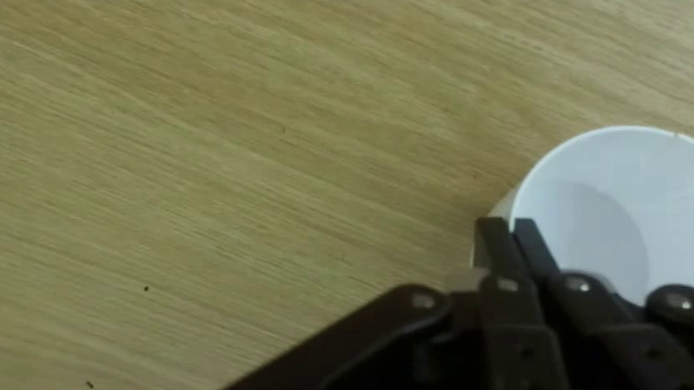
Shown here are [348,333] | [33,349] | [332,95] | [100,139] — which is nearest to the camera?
[348,333]

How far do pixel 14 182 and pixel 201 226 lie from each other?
0.288 feet

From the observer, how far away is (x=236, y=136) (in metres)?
0.269

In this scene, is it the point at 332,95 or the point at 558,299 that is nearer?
the point at 558,299

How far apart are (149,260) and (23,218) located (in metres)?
0.061

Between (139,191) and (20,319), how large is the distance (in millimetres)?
99

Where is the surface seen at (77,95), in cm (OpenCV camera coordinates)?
(-11.5, -4.3, 27.4)

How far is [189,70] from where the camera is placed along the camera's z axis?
0.262 meters

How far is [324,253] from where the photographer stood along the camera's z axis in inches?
11.03

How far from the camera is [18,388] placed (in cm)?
33.5

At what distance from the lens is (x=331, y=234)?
276 mm

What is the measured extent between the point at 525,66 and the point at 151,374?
0.235 meters

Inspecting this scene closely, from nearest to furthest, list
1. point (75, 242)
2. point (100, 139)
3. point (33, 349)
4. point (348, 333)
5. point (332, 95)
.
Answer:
point (348, 333) < point (332, 95) < point (100, 139) < point (75, 242) < point (33, 349)

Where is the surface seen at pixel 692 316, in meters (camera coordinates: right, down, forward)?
(0.065, 0.023, 0.110)

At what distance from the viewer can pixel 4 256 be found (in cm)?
30.9

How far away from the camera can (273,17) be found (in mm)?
249

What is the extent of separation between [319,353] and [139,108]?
19.8cm

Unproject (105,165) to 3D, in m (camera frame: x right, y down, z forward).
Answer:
(-0.107, -0.013, 0.283)

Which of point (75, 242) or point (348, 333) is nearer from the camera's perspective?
point (348, 333)

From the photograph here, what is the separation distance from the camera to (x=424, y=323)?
113mm

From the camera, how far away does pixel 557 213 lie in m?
0.204

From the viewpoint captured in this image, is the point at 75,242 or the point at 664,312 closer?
the point at 664,312

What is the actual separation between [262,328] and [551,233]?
6.02 inches
